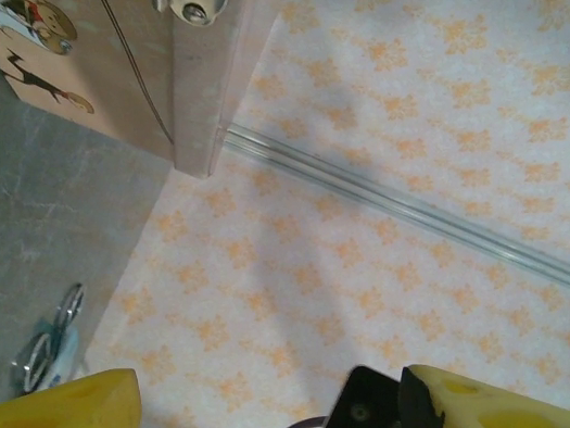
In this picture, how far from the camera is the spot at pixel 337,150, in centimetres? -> 76.4 cm.
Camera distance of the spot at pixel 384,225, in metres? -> 0.818 m.
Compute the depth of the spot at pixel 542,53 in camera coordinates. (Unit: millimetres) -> 502 mm.
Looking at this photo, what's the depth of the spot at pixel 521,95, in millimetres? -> 558 mm.
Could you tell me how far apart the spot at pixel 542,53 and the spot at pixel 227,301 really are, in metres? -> 0.537 m.
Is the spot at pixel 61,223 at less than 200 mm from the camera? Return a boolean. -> False
